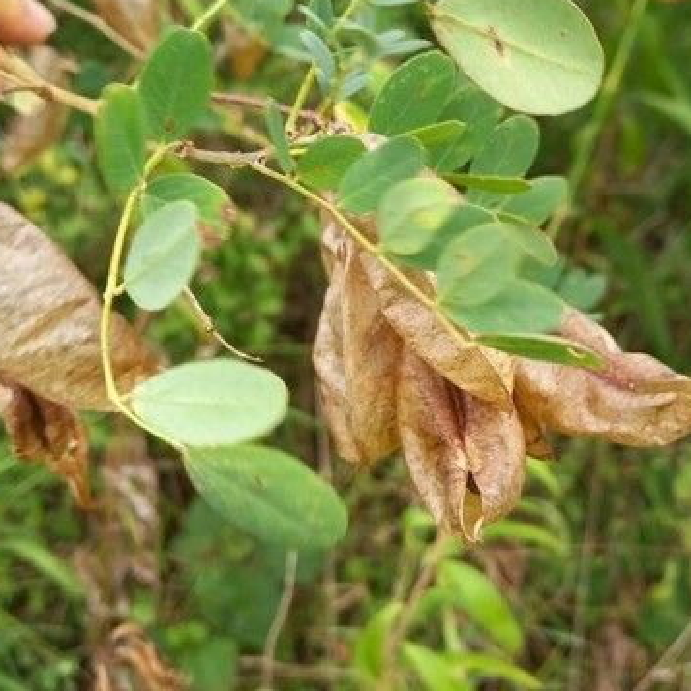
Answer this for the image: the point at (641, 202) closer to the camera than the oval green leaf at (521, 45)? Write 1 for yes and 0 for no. 0
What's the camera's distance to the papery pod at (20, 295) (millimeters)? 401 millimeters
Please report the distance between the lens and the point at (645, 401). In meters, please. 0.406 meters
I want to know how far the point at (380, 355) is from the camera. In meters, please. 0.405 meters
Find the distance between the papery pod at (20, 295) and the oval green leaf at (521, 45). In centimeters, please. 10.5 centimeters
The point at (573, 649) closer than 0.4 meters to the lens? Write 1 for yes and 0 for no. 0
